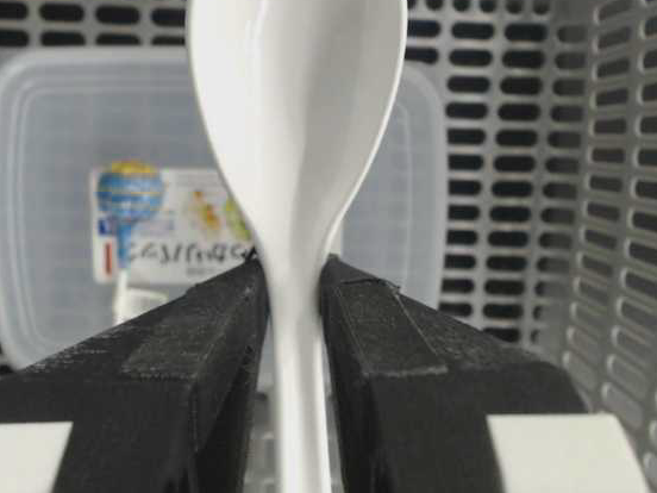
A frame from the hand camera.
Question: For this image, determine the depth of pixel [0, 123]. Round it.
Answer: 34 cm

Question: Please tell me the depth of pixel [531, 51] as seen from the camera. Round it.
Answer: 44 cm

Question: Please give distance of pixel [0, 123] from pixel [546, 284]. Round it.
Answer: 32 cm

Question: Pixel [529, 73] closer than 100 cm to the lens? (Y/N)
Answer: Y

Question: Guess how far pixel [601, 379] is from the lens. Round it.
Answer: 41 cm

